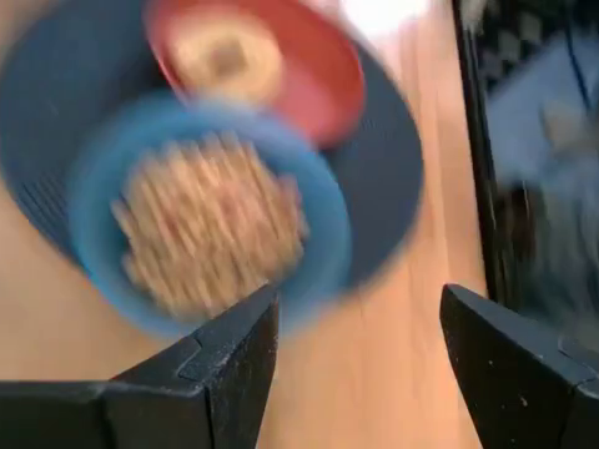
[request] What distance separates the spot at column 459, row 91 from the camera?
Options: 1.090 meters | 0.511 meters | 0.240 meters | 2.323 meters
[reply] 0.511 meters
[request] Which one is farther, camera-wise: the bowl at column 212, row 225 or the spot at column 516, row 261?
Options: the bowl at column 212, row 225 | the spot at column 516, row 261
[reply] the spot at column 516, row 261
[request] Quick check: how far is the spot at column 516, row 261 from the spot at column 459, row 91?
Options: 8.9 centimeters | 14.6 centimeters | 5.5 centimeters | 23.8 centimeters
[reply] 23.8 centimeters
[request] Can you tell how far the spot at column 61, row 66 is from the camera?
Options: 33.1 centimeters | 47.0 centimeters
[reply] 33.1 centimeters
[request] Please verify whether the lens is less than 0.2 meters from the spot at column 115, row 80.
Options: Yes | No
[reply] No
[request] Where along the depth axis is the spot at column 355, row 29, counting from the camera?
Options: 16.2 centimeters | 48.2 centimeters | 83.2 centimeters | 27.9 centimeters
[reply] 48.2 centimeters
